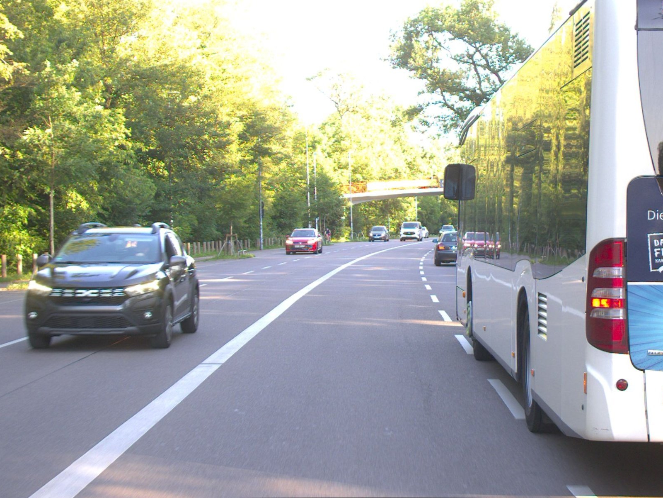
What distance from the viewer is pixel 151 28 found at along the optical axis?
66.7 m

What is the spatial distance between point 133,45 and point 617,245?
5947 centimetres

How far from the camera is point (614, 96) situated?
7210mm

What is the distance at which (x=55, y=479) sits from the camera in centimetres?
900

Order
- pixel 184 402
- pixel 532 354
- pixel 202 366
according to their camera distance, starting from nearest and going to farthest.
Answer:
pixel 532 354 < pixel 184 402 < pixel 202 366

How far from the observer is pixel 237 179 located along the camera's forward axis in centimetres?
6960

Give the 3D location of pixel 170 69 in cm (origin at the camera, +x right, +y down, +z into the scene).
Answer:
(-765, -848, 6759)

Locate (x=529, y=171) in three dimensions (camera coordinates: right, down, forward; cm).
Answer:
(159, -62, 1135)

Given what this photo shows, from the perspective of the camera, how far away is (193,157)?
67.6m

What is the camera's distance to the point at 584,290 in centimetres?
756

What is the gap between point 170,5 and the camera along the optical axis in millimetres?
66229

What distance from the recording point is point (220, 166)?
71.7 meters

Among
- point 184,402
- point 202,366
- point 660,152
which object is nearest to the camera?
point 660,152

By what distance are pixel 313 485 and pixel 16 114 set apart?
35770 mm

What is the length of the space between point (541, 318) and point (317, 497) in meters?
2.72

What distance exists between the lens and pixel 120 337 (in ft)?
58.9

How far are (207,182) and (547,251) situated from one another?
2364 inches

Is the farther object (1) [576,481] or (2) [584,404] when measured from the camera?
(1) [576,481]

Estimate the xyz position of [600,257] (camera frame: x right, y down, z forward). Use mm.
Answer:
(1434, 47, 7547)

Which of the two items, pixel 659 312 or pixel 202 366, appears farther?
pixel 202 366

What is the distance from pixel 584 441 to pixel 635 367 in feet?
4.89

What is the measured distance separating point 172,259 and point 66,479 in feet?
37.6

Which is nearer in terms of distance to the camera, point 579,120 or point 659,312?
point 659,312
